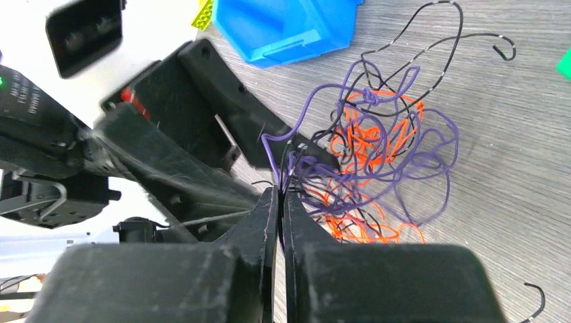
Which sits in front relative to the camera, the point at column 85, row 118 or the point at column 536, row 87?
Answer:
point at column 85, row 118
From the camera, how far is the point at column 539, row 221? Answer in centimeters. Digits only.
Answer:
20.7
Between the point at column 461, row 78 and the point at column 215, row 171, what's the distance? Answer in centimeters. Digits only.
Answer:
22.6
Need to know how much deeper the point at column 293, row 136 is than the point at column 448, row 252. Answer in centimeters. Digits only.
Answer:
15.1
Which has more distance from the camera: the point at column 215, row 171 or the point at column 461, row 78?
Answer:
point at column 461, row 78
